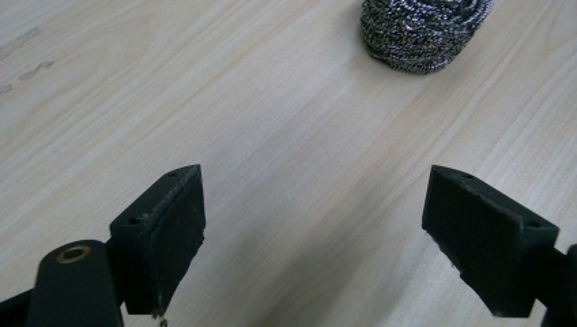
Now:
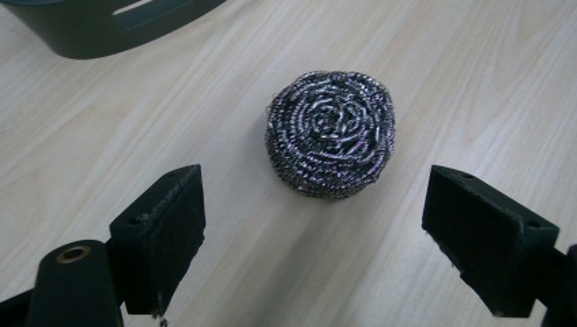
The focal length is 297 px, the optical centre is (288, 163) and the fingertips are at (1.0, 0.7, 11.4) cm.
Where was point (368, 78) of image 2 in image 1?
out of view
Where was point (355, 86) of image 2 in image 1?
out of view
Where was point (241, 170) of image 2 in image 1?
[330, 42]
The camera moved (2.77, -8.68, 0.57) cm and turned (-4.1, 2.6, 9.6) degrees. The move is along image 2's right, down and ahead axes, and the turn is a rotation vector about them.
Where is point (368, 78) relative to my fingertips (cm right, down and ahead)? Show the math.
Match in image 1: out of view, so can't triangulate
Estimated depth ≈ 13.0 cm
Right of the camera = (x - centre x) * depth / focal length = (368 - 288) * 13.0 / 297 = 3.5 cm
Down from the camera = (y - centre y) * depth / focal length = (78 - 163) * 13.0 / 297 = -3.7 cm
From the fingertips = (right, down, depth) - fingertips = (3.5, -3.7, 13.0) - (1.0, 0.7, 11.4) = (2.5, -4.4, 1.6) cm
If I closed now, would that point be between the fingertips? no
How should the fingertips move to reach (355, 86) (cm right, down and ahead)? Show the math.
Match in image 1: out of view, so can't triangulate
Estimated depth ≈ 12.8 cm
Right of the camera = (x - centre x) * depth / focal length = (355 - 288) * 12.8 / 297 = 2.9 cm
Down from the camera = (y - centre y) * depth / focal length = (86 - 163) * 12.8 / 297 = -3.3 cm
From the fingertips = (right, down, depth) - fingertips = (2.9, -3.3, 12.8) - (1.0, 0.7, 11.4) = (1.9, -4.0, 1.4) cm
If I closed now, would that point be between the fingertips? no
